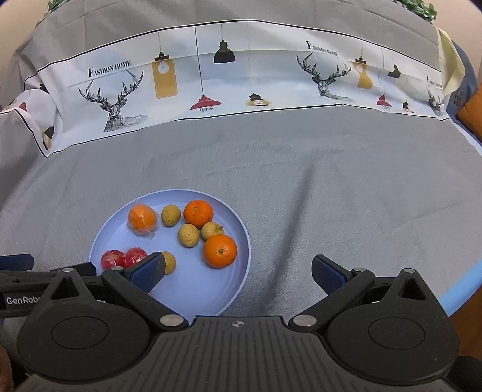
Pulling the red fruit @ x=113, y=257 to centre it in the picture: is the leading edge its right or left side?
Right.

Trimming one side off the image so that the red fruit @ x=113, y=257 is cut out, which side goes, the right or left?
Left.

